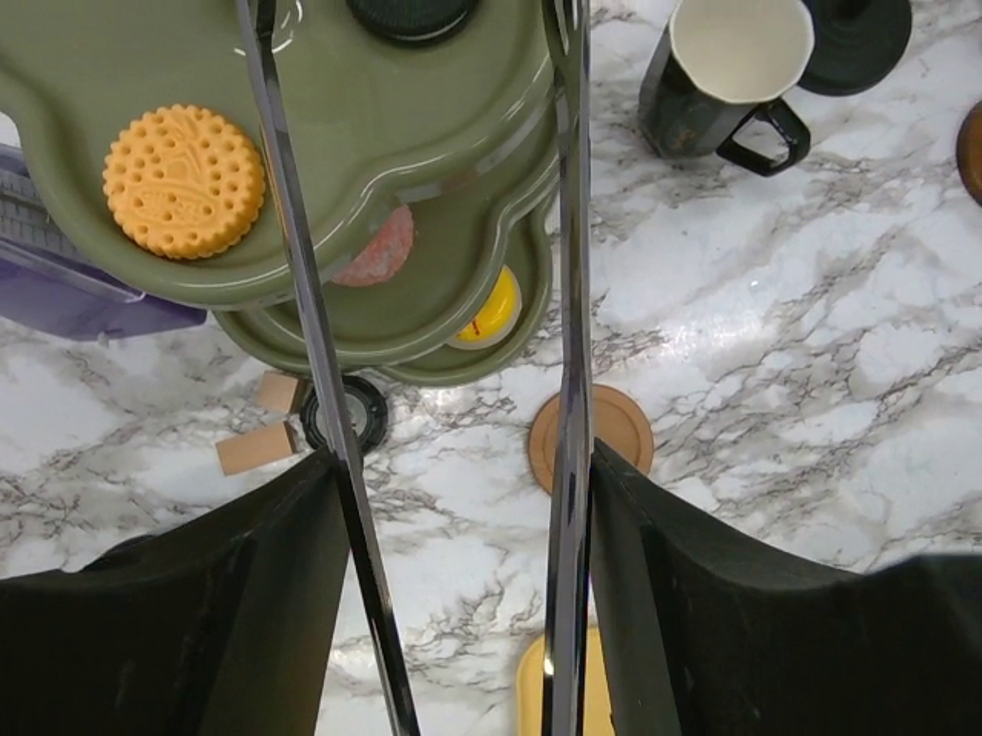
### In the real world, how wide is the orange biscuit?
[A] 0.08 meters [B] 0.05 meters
[B]

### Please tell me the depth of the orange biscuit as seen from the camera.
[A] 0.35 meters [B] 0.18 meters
[B]

